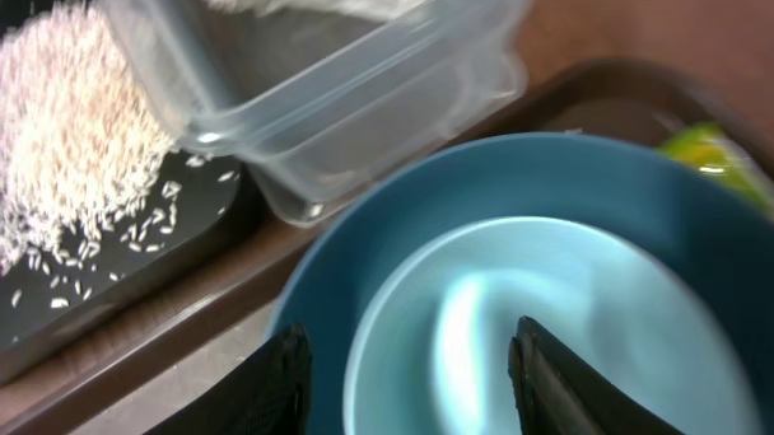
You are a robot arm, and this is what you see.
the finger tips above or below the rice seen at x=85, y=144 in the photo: Below
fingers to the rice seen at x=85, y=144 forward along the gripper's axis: 14.2 cm
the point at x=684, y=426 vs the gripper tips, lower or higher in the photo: Lower
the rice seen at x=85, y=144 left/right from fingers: Left: 17.3 cm
